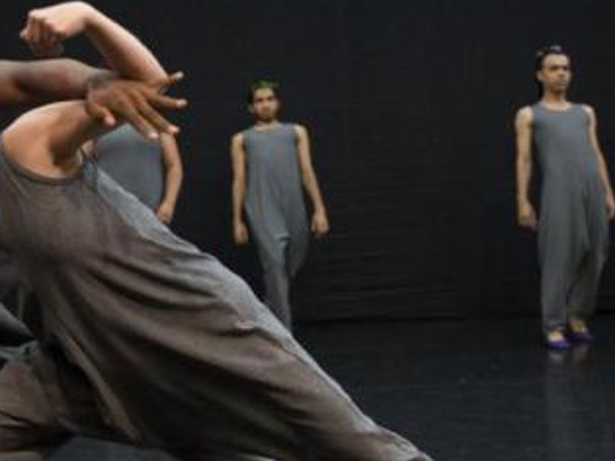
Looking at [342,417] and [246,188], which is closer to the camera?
[342,417]

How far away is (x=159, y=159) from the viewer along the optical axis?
6890mm

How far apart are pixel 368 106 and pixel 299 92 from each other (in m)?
0.38

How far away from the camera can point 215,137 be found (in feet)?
28.1

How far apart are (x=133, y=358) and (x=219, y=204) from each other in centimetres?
593

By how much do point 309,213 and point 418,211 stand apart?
0.63 m

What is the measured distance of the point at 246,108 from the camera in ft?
28.1

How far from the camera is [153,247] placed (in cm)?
261

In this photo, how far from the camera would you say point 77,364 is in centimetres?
271

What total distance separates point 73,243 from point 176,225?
593 centimetres

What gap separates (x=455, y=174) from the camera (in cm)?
868

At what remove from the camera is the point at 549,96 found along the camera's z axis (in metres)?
7.55

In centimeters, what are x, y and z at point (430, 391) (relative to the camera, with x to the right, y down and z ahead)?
(44, 58, 574)

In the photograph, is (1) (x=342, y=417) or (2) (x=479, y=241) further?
(2) (x=479, y=241)

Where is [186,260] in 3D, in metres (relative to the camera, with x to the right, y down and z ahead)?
(-0.20, 0.05, 2.65)

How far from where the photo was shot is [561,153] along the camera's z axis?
7394mm

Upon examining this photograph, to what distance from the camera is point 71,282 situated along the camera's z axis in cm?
257

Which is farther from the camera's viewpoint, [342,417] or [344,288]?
[344,288]

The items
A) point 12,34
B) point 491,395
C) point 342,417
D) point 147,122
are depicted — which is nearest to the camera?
point 147,122

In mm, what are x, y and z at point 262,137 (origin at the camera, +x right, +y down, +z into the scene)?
(-226, -467, 7929)

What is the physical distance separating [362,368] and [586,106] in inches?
85.5

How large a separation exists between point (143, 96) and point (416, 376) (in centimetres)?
405

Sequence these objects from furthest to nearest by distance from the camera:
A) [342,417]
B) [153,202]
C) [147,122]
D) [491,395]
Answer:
[153,202] > [491,395] > [342,417] > [147,122]
